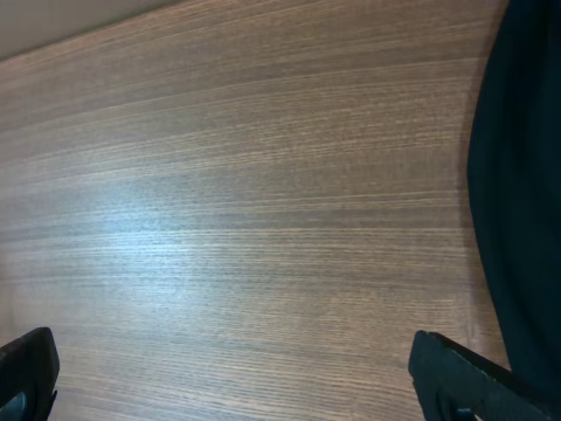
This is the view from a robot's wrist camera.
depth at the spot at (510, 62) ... 0.271m.
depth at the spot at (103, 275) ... 0.359m.
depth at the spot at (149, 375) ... 0.331m.
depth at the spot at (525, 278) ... 0.253m.
